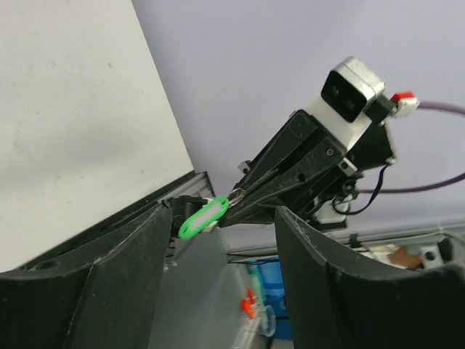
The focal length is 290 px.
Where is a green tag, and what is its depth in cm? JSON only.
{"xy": [203, 217], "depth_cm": 22.5}
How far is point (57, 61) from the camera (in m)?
0.547
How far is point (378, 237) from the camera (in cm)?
74.6
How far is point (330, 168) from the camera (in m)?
0.248
